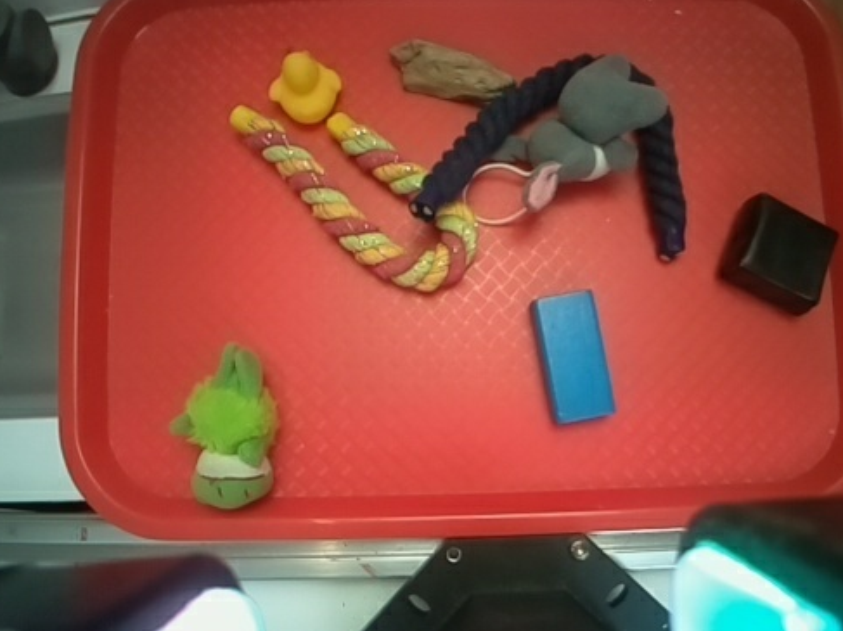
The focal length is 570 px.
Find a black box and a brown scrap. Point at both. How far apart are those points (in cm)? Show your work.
Black box: pixel (776, 254), depth ≈ 27.8 cm
Brown scrap: pixel (449, 70), depth ≈ 28.5 cm
Difference across the image ≈ 18.9 cm
Depth difference = 28.5 − 27.8 = 0.7 cm
Total distance = √(difference across the image² + depth difference²) = √(18.9² + 0.7²) = 18.9 cm
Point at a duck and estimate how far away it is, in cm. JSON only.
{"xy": [303, 87], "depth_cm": 27.7}
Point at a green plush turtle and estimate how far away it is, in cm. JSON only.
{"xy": [231, 429], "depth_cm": 26.5}
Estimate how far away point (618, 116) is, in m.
0.253
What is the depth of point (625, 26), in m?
0.300
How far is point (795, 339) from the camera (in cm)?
29.4
